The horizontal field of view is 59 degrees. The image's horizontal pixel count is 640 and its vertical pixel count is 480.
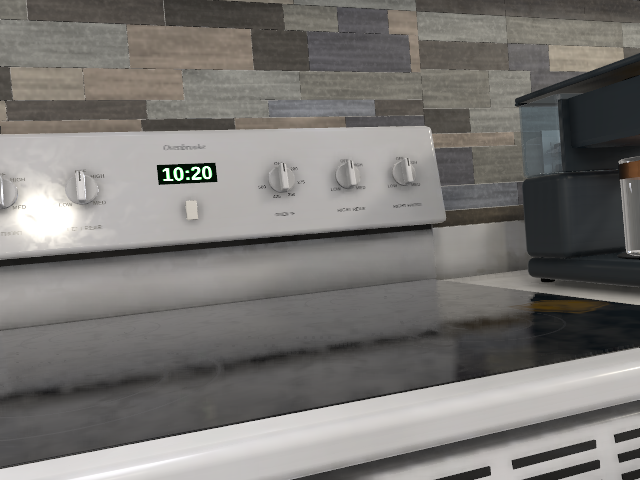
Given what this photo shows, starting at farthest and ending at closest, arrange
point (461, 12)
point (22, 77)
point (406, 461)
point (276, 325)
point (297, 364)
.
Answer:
point (461, 12) → point (22, 77) → point (276, 325) → point (297, 364) → point (406, 461)

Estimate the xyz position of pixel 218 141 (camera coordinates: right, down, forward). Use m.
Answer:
(-0.154, -0.149, 0.852)

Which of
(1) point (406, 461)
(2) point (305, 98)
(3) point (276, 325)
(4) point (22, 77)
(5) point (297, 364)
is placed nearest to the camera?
(1) point (406, 461)

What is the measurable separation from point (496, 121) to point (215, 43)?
22.03 inches

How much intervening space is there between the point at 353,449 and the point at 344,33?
84.8 centimetres

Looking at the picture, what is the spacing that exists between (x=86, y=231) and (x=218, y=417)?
0.519 m

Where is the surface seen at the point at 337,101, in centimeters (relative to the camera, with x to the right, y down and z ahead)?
(3.1, -24.7, 100.4)

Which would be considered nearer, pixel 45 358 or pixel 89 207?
pixel 45 358

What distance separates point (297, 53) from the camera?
980 mm

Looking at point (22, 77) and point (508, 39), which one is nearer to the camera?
point (22, 77)

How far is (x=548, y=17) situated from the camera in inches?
45.43

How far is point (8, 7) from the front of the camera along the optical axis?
0.836 meters

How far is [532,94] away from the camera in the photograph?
0.884 meters

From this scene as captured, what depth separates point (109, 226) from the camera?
0.782 meters

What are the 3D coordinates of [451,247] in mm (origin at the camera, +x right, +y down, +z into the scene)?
(248, 14, 1060)

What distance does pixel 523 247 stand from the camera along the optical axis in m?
1.113

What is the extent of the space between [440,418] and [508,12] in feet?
3.324

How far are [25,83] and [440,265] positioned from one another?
753mm

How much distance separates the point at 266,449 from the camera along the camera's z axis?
30.1 cm

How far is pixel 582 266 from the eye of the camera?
0.814 m

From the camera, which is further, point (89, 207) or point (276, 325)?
point (89, 207)

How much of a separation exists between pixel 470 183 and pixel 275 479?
0.884 metres

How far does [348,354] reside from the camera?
1.551 ft
